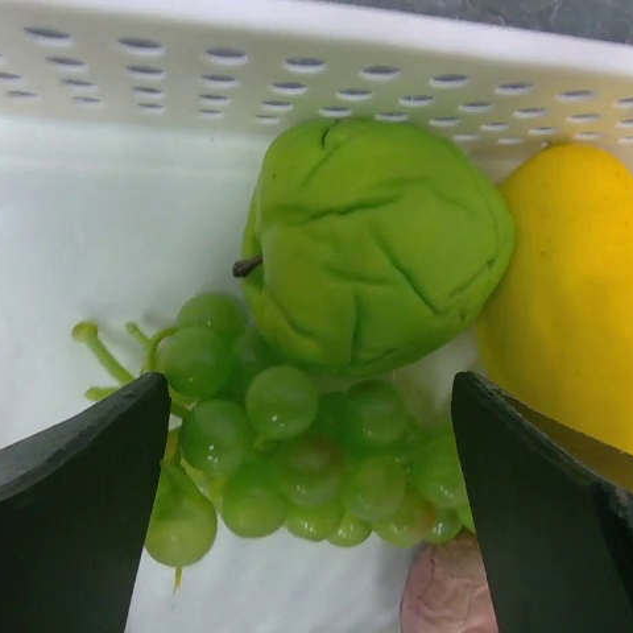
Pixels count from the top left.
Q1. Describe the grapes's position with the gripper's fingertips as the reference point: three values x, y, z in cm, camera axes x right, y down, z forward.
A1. (0.6, 2.3, -0.9)

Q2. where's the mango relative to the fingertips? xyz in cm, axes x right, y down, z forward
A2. (7.5, -1.4, -1.1)

